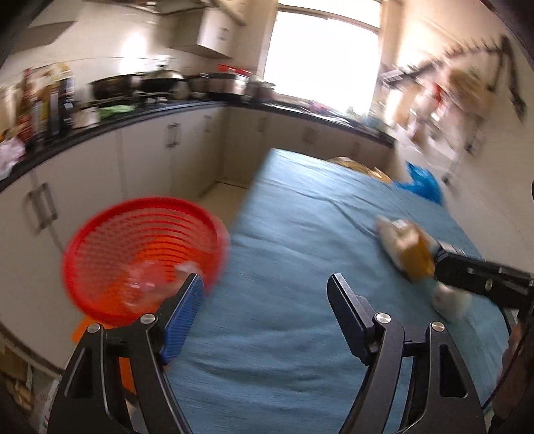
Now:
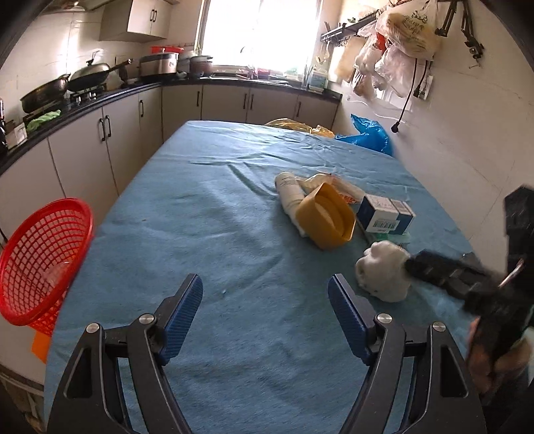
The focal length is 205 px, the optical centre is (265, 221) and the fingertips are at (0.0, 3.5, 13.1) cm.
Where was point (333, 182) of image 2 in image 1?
[416, 230]
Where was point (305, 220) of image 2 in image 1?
[406, 258]
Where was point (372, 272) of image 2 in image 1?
[446, 299]
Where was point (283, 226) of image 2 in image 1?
[385, 261]
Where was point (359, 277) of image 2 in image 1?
[436, 303]
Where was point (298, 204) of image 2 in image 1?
[399, 245]
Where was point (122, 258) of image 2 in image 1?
[270, 271]
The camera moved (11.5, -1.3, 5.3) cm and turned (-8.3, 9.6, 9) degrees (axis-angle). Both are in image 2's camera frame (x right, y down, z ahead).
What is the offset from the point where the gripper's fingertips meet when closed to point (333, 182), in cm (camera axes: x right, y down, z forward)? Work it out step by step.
In image 1: (416, 230)
Lens distortion: too large to triangulate
Depth ≈ 27.6 cm
Right of the camera ≈ 9.7 cm
Down from the camera ≈ -5.6 cm
Offset = (right, down, depth) - fingertips = (9.7, -5.6, 27.6) - (0.0, 3.5, 13.1) = (9.7, -9.1, 14.5) cm
If I closed now, would that point be between the fingertips? no
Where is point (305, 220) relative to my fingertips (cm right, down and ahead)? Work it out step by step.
In image 1: (406, 258)
Lens distortion: too large to triangulate
Depth ≈ 21.1 cm
Right of the camera = (x - centre x) * depth / focal length = (305 - 265) * 21.1 / 205 = 4.1 cm
Down from the camera = (y - centre y) * depth / focal length = (220 - 221) * 21.1 / 205 = -0.1 cm
Offset = (right, down, depth) - fingertips = (4.1, -0.1, 21.1) - (0.0, 3.5, 13.1) = (4.1, -3.6, 8.0) cm
If I closed now, would that point be between the fingertips? no
